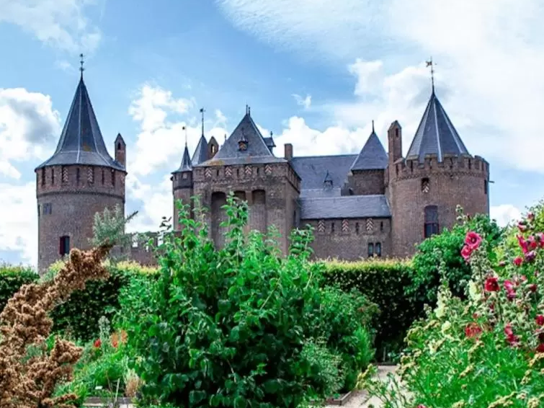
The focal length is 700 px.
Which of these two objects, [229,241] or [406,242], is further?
[406,242]

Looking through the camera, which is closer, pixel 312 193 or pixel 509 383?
pixel 509 383

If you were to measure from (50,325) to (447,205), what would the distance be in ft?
127

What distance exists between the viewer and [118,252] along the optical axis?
126 feet

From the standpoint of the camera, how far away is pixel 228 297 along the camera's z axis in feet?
17.1

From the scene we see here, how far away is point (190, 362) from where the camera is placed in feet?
15.8

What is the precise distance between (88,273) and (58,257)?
134 ft

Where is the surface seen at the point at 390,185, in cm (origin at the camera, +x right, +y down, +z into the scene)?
(711, -110, 4254)

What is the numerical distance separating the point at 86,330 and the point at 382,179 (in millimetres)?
33930

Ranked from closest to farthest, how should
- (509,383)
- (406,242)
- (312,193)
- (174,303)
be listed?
(509,383) < (174,303) < (406,242) < (312,193)

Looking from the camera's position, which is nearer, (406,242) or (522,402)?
(522,402)

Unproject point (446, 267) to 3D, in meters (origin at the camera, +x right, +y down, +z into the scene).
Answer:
(3.64, 1.32, 14.74)

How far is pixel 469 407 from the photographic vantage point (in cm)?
247

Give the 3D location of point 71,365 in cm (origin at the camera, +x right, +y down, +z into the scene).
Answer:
(-70, 56, 243)

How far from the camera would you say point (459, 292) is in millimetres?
15251

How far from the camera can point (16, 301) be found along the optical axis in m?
2.38

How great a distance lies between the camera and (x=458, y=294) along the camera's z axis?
15328 millimetres

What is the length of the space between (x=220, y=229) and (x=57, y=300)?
131 feet

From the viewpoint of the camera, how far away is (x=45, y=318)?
89.2 inches

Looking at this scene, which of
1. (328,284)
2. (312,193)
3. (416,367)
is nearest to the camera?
(416,367)

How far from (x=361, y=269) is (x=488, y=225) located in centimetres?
437

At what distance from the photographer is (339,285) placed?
46.7 ft

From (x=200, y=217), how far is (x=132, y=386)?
3.05 metres
